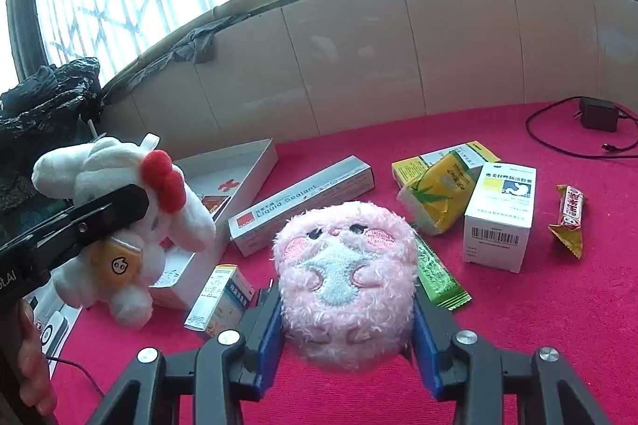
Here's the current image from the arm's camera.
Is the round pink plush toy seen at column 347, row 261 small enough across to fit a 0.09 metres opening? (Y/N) Y.
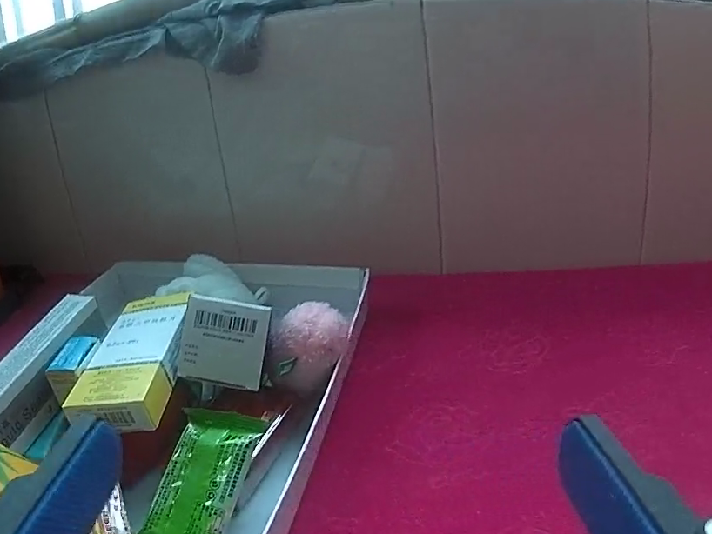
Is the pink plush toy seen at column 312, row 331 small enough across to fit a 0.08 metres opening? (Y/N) Y.
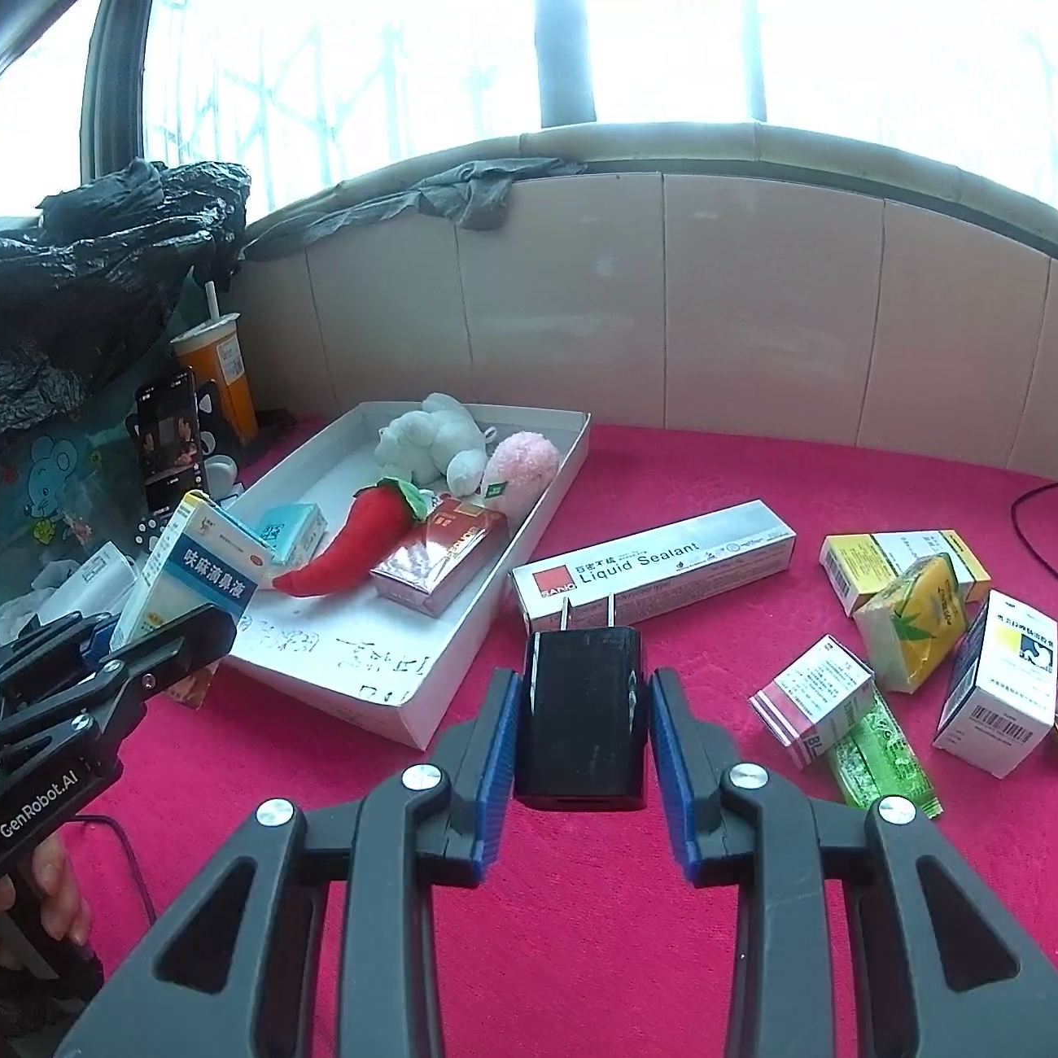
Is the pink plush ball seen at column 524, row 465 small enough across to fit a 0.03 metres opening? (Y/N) N.
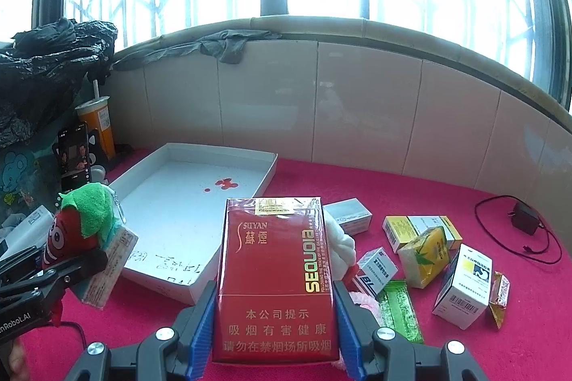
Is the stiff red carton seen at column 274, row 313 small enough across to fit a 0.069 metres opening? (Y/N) Y.
